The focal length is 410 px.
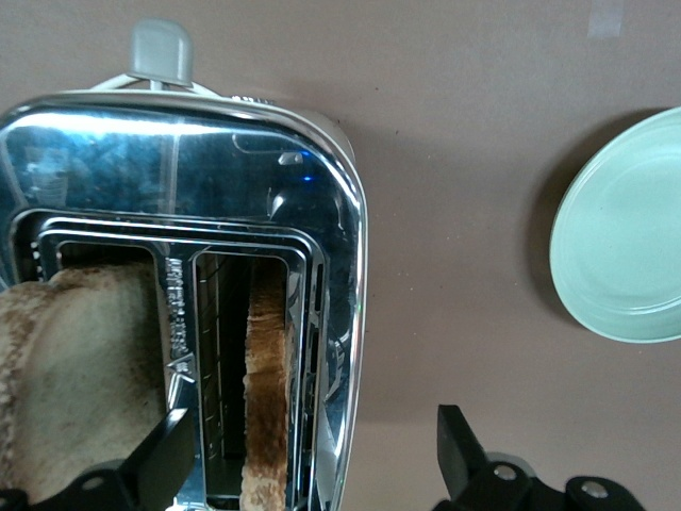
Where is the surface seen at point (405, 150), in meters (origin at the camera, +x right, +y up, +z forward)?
(0.049, 0.086, 0.323)

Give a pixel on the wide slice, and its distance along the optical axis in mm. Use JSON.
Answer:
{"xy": [80, 373], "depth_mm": 146}

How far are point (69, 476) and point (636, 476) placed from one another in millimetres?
539

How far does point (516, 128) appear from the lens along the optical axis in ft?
1.05

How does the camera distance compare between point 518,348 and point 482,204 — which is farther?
point 518,348

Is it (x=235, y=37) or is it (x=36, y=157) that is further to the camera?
(x=235, y=37)

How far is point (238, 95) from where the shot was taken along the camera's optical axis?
1.004 feet

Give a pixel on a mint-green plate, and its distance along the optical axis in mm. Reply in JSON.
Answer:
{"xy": [628, 235], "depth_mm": 343}

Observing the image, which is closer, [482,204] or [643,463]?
[482,204]

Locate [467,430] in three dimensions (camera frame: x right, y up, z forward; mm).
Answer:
(39, -54, 129)

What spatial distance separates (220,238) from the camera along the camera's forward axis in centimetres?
15.4

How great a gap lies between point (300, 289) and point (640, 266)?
0.33 metres

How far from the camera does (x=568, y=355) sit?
1.284 feet

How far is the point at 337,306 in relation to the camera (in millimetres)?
168

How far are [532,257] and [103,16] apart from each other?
37.8 centimetres

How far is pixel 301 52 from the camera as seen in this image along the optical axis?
298 millimetres

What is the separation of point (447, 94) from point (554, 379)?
0.947 ft

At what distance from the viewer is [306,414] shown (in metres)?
0.18

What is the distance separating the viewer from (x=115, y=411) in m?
0.17
